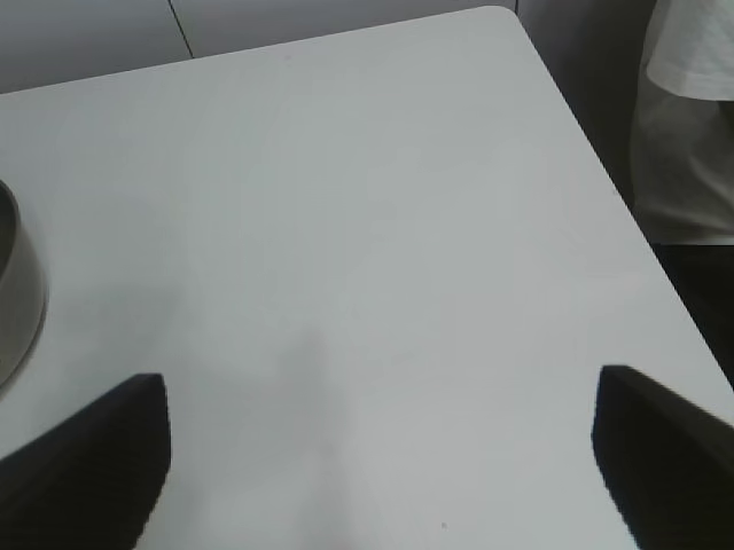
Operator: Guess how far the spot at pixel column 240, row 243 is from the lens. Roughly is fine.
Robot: 46 cm
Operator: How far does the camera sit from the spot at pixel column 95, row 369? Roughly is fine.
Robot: 39 cm
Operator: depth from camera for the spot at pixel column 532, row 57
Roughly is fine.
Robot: 60 cm
